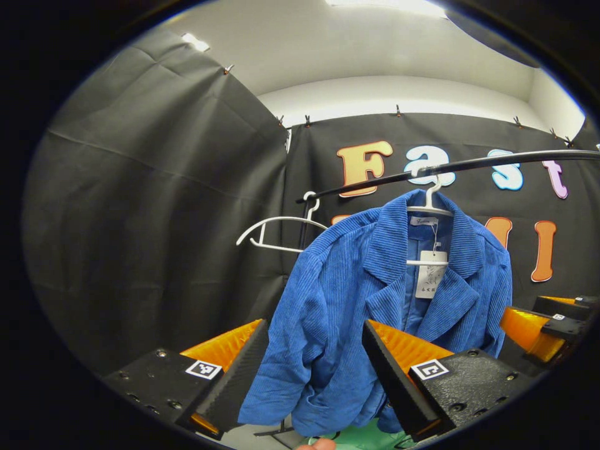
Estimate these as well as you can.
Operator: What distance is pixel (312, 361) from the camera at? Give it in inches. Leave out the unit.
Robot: 11
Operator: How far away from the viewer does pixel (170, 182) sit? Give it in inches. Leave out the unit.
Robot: 21
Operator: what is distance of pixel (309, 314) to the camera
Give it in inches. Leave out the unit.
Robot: 10
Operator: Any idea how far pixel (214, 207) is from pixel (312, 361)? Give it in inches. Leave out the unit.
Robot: 26
